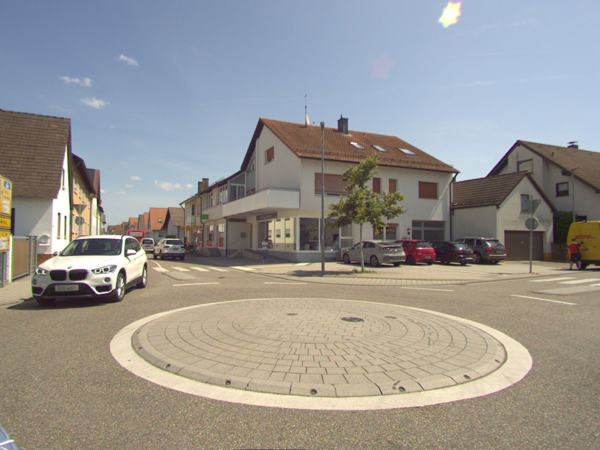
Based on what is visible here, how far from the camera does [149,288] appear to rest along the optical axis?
1109cm

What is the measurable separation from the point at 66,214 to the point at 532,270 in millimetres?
26724

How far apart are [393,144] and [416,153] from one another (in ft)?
7.69

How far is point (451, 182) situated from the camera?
98.2 ft

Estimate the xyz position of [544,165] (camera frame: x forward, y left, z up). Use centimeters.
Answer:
(3280, -2029, 481)

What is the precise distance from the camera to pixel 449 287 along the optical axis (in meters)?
13.0

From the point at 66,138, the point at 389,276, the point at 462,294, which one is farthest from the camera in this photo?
the point at 66,138

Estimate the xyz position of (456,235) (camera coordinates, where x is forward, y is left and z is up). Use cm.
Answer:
(2937, -1184, -76)

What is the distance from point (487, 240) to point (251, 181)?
1884 cm

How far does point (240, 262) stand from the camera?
2679 cm

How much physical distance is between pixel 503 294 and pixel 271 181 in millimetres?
20228

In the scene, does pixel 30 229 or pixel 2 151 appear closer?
pixel 30 229

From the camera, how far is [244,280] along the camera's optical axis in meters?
14.1

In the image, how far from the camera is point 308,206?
2438 cm

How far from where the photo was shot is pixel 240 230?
33.6m

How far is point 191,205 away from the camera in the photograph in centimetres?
4617

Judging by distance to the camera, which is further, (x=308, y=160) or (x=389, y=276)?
(x=308, y=160)

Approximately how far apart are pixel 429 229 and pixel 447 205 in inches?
96.7

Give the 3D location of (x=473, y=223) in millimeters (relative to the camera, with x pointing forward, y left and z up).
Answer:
(28102, -12513, 120)

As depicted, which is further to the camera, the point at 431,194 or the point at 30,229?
the point at 431,194

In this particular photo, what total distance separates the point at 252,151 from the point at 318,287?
22.5 meters

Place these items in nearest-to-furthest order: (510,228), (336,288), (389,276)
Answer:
1. (336,288)
2. (389,276)
3. (510,228)

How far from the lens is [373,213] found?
16581 millimetres
